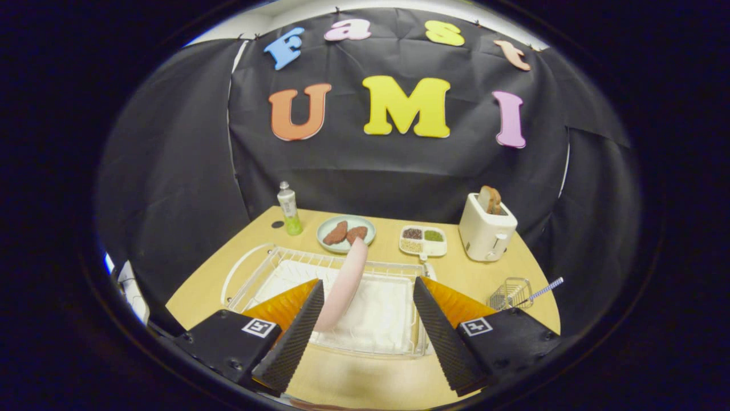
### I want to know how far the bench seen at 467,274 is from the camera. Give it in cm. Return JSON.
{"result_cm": 44.7}

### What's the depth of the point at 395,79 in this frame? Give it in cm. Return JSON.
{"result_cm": 57.1}

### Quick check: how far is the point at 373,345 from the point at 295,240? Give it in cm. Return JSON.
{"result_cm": 47.2}

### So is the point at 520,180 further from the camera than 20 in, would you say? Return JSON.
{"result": true}

